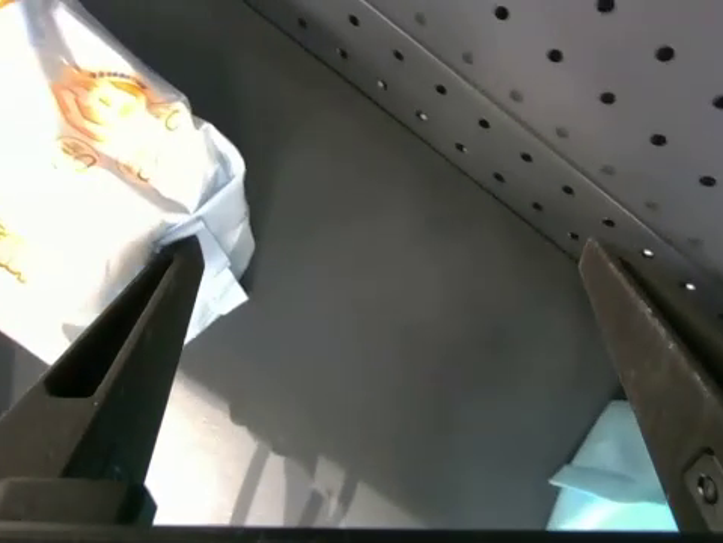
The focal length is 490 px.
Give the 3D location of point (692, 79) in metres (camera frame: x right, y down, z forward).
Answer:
(0.108, -0.063, 0.163)

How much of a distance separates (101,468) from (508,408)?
198 millimetres

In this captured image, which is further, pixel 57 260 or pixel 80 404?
pixel 57 260

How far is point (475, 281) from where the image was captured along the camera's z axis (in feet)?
0.799

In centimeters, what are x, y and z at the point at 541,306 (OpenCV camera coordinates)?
(9.0, 1.8, 24.9)

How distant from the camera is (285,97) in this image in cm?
23.8

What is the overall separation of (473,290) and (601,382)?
0.080 meters

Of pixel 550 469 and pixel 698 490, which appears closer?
pixel 698 490

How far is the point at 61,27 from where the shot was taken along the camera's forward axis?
0.372 feet

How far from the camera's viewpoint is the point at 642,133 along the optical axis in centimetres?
18.7

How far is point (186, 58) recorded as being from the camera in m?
0.231

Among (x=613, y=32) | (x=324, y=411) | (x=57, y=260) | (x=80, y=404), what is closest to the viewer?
(x=80, y=404)

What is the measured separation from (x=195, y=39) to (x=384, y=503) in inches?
9.07

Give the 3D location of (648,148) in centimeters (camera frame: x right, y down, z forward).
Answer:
(10.9, -4.7, 19.0)

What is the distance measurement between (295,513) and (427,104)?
0.190 m

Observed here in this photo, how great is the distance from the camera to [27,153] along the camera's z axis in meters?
0.104

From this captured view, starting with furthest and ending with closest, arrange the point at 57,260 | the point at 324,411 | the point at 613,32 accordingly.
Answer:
1. the point at 324,411
2. the point at 613,32
3. the point at 57,260

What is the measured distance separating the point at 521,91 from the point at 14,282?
0.184 meters

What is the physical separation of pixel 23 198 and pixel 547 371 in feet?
0.736

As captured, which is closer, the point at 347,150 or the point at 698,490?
the point at 698,490

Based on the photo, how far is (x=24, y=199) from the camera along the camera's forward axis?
10.2cm

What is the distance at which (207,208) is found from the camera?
0.378ft

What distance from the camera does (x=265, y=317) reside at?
21.7cm
